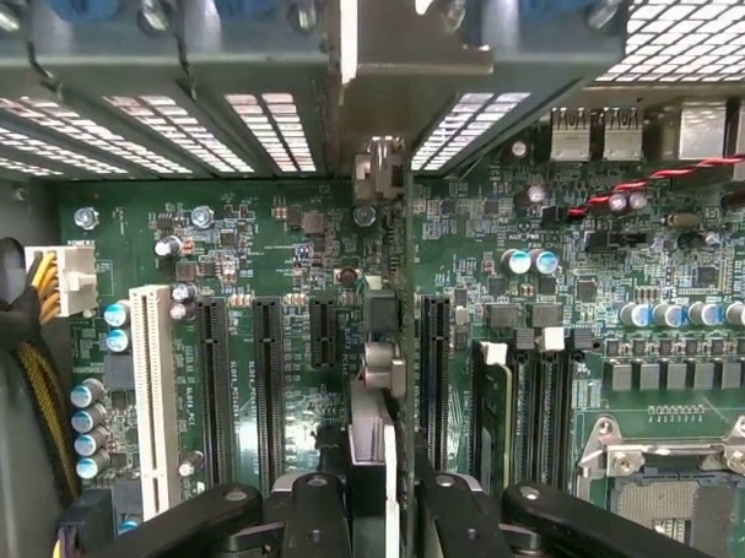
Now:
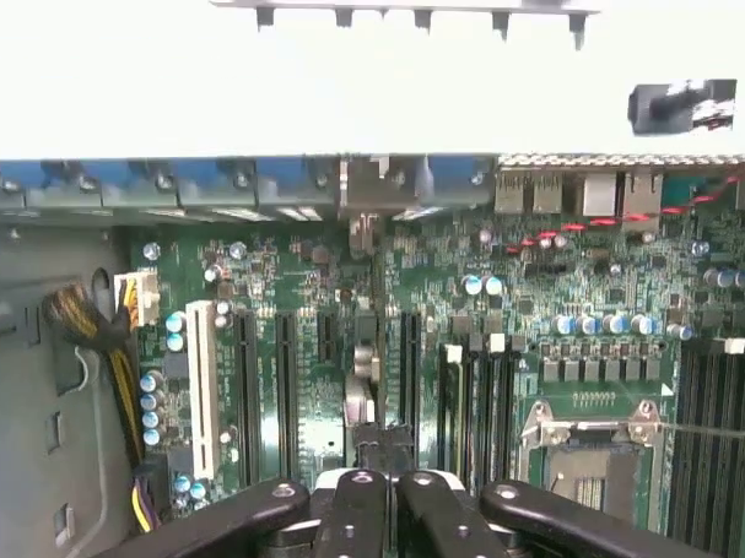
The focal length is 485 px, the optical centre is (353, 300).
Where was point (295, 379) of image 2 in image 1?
[280, 389]
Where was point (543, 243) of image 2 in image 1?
[614, 203]
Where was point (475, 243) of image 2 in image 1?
[520, 206]
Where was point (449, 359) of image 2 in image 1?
[489, 361]
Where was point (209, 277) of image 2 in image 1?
[161, 251]
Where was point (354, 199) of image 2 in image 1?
[368, 56]
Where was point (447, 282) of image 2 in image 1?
[483, 259]
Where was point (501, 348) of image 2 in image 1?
[559, 346]
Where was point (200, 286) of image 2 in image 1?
[152, 265]
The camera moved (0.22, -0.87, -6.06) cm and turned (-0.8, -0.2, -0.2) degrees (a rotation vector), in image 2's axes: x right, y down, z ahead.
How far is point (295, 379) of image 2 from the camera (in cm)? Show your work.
In image 1: (280, 389)
Lens distortion: small
Corrected for the turn = (280, 389) rotated by (0.8, 0.2, 0.2) degrees = (282, 382)
Shift in x = 282 - 295 = -13 px
Pixels from centre = 282 - 353 = -71 px
Depth = (focal length * move right - pixels from centre * move ahead) / shift = (485 * 0.22 - (-71) * (-6.06)) / (-13) = (106.7 - 430.26) / (-13) = -323.56 / (-13) = 24.9 cm
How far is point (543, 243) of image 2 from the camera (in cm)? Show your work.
In image 1: (614, 203)
Lens distortion: small
Corrected for the turn = (614, 203) rotated by (0.8, 0.2, 0.2) degrees = (617, 197)
Shift in x = 617 - 543 = 74 px
Pixels from centre = 617 - 353 = 264 px
Depth = (focal length * move right - pixels from centre * move ahead) / shift = (485 * 0.22 - 264 * (-6.06)) / 74 = (106.7 - (-1599.84)) / 74 = 1706.54 / 74 = 23.1 cm
